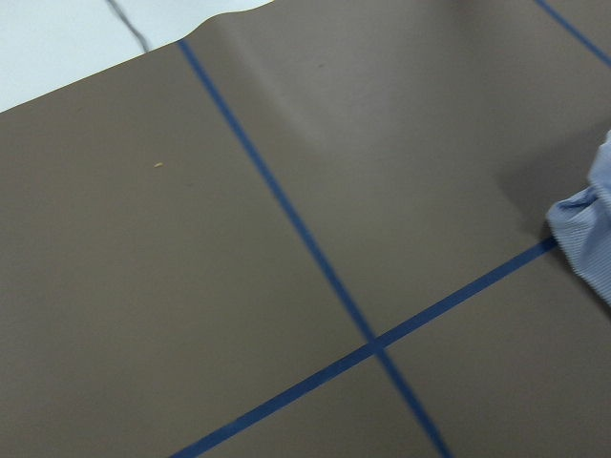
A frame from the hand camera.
the point at 125,211 camera distance	42.3cm
the point at 306,331 distance from lens	37.5cm
deeper object, the point at 41,133 vs the point at 234,397	the point at 41,133
depth reading for the point at 413,397	35.4cm
direct distance the point at 413,397–the point at 125,211	30.7cm
the point at 495,31 depth value	50.2cm
